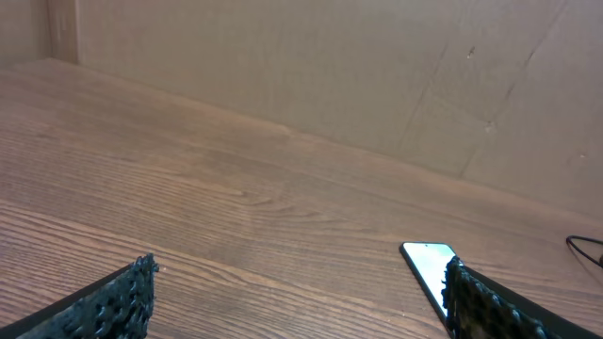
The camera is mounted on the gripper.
estimated depth of pixel 260,320 - 26.1 cm.
further back: pixel 171,201 or pixel 461,30 - Pixel 461,30.
lens-to-pixel 407,30 distance - 52.8 cm.
distance from pixel 461,30 to pixel 415,262 - 40.6 cm.
shallower of pixel 415,262 and pixel 215,88 - Pixel 415,262.
range pixel 171,201 to pixel 529,172 - 66.8 cm.
pixel 529,172 distance from lens - 61.6 cm.
estimated 3D distance, pixel 260,320 to pixel 407,30 - 50.7 cm.
